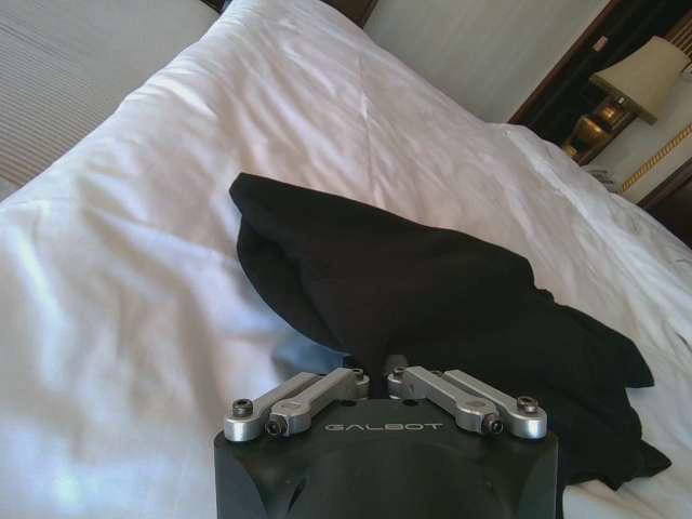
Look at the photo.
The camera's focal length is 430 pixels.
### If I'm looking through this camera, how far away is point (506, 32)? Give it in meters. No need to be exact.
Roughly 3.30 meters.

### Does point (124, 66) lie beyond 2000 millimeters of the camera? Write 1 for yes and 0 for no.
0

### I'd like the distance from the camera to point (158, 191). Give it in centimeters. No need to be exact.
Roughly 34 centimeters.

